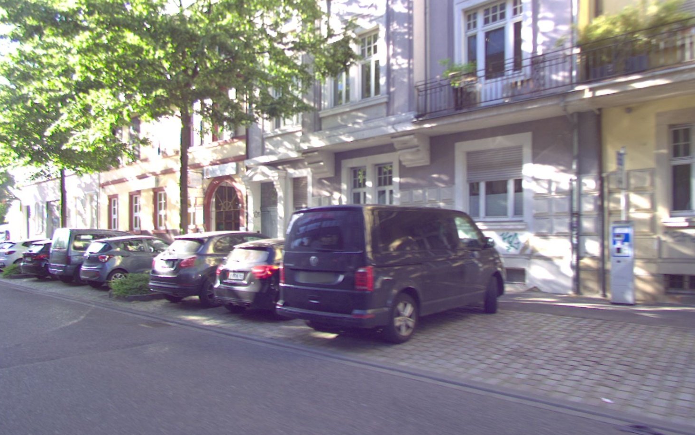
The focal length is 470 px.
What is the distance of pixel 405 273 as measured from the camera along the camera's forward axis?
6.56 metres

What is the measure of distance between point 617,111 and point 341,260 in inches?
313

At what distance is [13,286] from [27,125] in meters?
5.59

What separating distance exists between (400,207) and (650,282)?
6.58 metres

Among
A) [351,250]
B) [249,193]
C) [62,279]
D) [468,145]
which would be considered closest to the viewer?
[351,250]

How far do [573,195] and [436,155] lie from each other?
12.6 ft

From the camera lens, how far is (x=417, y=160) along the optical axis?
13.5 m

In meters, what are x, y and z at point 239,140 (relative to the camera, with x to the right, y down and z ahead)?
(-4.43, -3.07, 19.40)

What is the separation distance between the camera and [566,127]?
36.9 feet

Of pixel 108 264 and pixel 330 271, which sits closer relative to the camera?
pixel 330 271

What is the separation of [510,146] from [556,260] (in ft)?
9.77

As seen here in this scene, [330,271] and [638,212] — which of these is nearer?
[330,271]

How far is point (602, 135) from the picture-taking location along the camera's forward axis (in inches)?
420

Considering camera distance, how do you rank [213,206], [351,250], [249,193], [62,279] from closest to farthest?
1. [351,250]
2. [62,279]
3. [249,193]
4. [213,206]

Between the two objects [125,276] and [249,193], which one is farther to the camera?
[249,193]

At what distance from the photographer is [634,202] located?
1031cm

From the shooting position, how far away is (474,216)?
1280cm

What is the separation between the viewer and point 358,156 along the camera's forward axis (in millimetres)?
15355

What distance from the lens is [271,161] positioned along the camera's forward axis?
17916 millimetres

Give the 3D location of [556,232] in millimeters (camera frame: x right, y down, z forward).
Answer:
(4945, 348, 11307)

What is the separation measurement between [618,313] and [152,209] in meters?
21.6

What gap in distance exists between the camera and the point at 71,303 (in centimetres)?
1195

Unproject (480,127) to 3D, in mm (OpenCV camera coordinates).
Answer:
(3422, -2254, 12315)
